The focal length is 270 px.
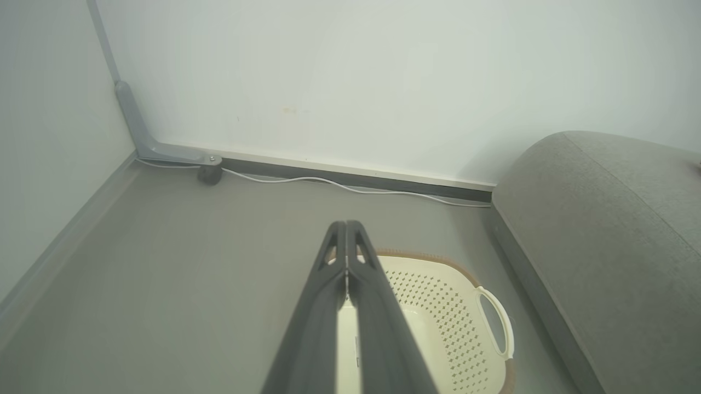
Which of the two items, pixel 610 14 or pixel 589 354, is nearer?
pixel 589 354

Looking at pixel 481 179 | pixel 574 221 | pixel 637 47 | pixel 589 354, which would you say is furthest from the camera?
pixel 481 179

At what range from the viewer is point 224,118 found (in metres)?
0.700

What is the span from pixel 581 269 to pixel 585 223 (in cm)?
8.4

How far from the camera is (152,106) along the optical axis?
0.666 m

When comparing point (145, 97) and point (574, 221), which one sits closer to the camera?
point (574, 221)

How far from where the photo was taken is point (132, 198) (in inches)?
26.15

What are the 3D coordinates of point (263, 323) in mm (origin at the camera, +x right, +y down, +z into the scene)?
(-171, 225, 507)

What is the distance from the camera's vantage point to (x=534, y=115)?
718 millimetres

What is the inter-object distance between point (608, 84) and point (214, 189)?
1.080m

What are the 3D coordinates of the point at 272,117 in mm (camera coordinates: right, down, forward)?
(-211, -235, 704)

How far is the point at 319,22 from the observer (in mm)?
553

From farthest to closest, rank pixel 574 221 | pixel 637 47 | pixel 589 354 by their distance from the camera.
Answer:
pixel 637 47, pixel 574 221, pixel 589 354

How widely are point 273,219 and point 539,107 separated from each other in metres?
0.770

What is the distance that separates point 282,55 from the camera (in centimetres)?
59.7

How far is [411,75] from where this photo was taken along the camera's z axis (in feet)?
2.086

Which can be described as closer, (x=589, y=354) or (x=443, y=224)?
(x=589, y=354)

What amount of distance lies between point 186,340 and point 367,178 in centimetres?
61.3

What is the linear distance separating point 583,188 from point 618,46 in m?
0.402

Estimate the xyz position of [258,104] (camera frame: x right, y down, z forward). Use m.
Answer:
(-0.238, -0.260, 0.677)

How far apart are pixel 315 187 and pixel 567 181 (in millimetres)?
621

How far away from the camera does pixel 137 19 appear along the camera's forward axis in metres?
0.528

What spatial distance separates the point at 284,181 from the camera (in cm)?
81.7
